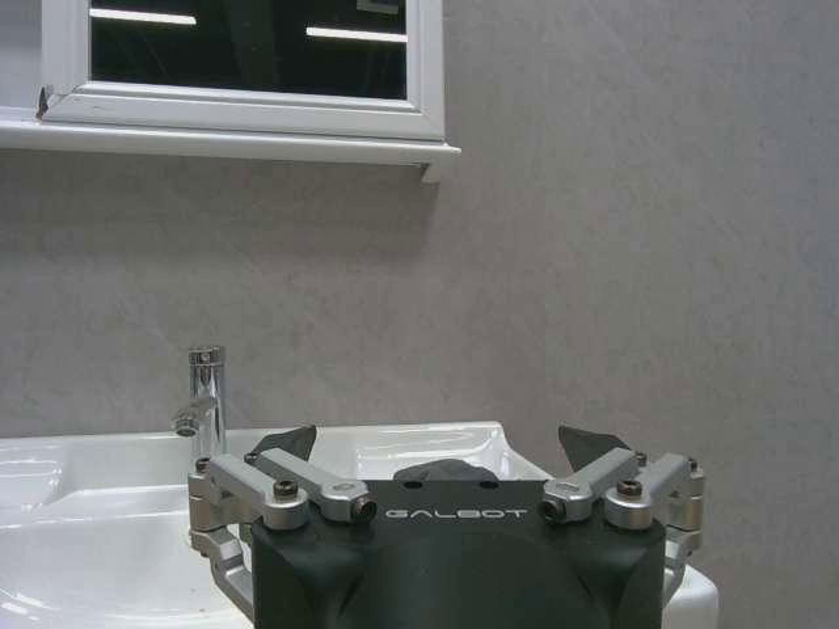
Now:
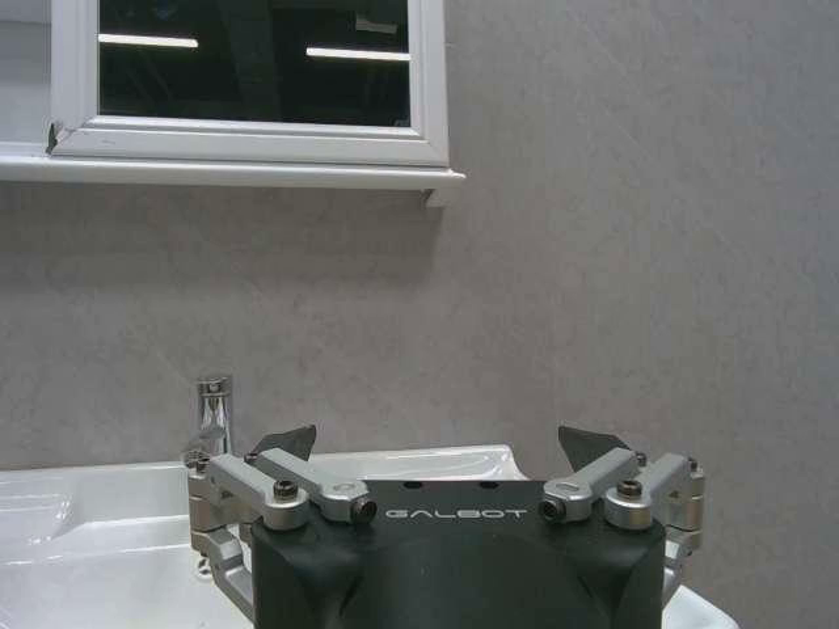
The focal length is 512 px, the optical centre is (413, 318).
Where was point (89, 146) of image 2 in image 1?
[80, 112]
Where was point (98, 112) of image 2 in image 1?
[89, 77]
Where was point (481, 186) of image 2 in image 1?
[477, 163]
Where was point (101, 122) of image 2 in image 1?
[92, 88]
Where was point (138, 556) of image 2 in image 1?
[129, 522]
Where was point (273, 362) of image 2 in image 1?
[266, 335]
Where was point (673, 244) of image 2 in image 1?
[668, 225]
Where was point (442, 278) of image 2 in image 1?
[436, 254]
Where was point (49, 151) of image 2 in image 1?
[39, 116]
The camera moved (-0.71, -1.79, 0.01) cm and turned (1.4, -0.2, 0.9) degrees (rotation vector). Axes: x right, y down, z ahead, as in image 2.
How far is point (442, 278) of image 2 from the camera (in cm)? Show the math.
Match in image 1: (436, 254)
Lens distortion: small
Corrected for the turn = (436, 254) rotated by (-1.4, 0.2, -0.9) degrees = (437, 266)
Disparity in y = 266 - 278 = -12 px
Pixels from centre = 266 - 318 = -52 px
Depth = (focal length * move down - pixels from centre * move ahead) / disparity = (512 * (-1.79) - (-52) * 0.01) / (-12) = (-916.48 - (-0.52)) / (-12) = -915.96 / (-12) = 76.3 cm
